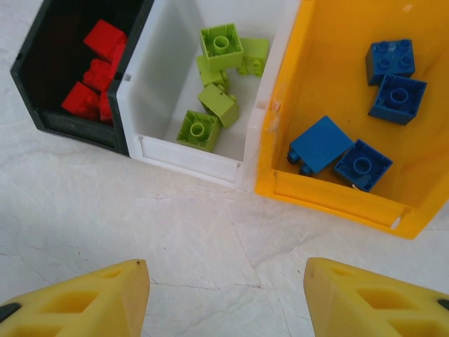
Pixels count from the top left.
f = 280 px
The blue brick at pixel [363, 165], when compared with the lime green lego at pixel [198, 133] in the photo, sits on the right.
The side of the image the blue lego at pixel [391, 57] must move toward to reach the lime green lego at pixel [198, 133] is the left.
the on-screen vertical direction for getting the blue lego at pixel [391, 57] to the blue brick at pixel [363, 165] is down
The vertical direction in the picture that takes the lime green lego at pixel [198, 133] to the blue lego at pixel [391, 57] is up.
